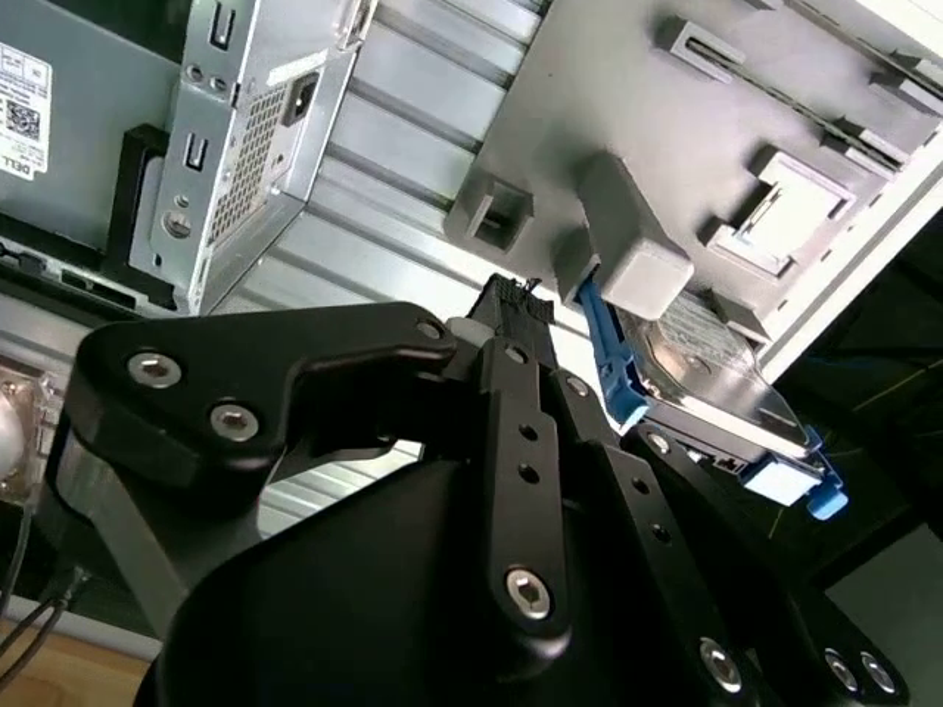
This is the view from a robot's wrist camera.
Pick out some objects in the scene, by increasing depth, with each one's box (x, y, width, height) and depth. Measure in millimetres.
1. grey metal computer case: [0, 0, 376, 315], 181 mm
2. grey plastic panel: [461, 0, 478, 318], 313 mm

